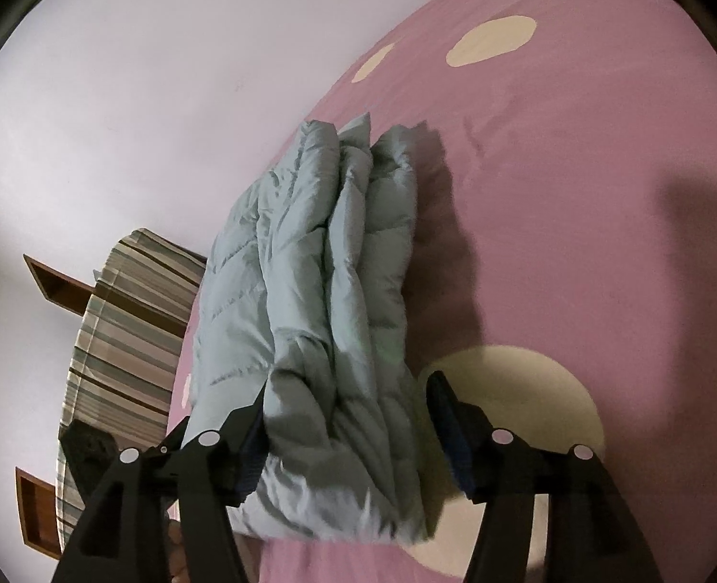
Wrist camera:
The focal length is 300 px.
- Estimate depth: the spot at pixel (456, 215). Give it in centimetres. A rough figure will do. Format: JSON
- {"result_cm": 14}
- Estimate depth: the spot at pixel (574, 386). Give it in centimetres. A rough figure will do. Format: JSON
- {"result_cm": 7}
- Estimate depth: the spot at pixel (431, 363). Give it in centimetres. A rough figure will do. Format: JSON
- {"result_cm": 12}
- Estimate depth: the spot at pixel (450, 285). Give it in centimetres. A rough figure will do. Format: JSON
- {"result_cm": 12}
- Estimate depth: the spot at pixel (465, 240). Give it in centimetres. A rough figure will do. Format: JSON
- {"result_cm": 13}
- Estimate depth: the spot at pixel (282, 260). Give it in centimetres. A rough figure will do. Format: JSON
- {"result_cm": 13}
